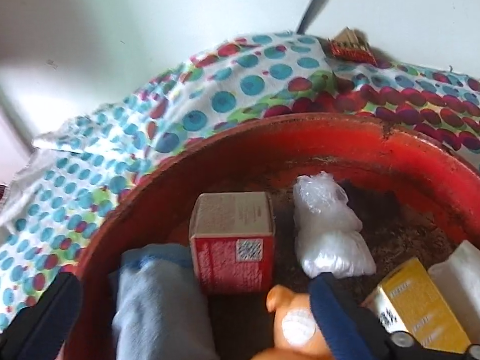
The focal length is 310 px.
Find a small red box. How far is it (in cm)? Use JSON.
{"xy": [231, 234], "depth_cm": 15.3}
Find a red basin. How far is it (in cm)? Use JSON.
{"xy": [381, 156], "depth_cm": 22.0}
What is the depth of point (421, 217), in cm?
19.2
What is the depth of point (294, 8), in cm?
32.6
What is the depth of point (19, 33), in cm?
46.9
